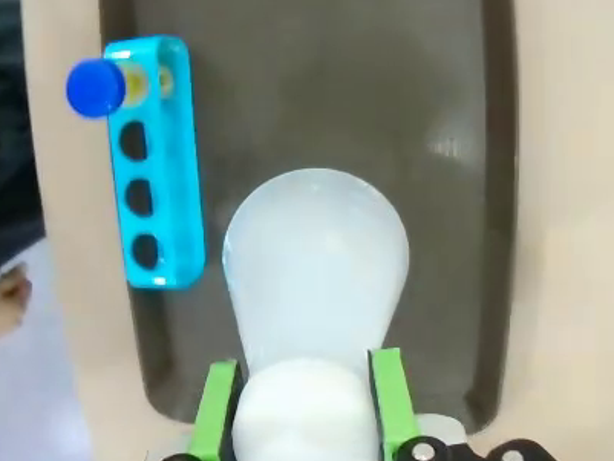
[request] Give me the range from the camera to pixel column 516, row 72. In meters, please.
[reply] 0.335 meters
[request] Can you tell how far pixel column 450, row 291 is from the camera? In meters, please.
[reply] 0.407 meters
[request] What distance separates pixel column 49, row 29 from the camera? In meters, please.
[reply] 0.402 meters
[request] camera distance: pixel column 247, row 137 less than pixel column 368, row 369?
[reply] No
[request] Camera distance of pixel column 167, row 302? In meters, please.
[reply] 0.444 meters
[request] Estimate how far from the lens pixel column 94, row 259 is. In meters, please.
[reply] 0.448 meters
